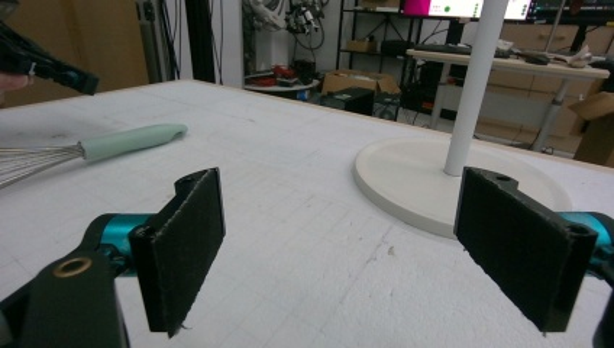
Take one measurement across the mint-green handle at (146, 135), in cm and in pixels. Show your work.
Actual size ≈ 12.1 cm
Edge pixels: (85, 151), (186, 126)
Size in the image = √((186 − 85)² + (151 − 126)²) = 104 px
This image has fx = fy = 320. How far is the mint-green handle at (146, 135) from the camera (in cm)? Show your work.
Depth = focal length × actual size ÷ size in the image = 320 × 12.1 ÷ 104 = 37.2 cm
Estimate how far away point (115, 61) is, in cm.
147.7
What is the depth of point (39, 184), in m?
0.299
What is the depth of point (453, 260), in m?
0.229
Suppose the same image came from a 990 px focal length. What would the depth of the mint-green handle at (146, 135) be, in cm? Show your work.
Depth = focal length × actual size ÷ size in the image = 990 × 12.1 ÷ 104 = 115.2 cm
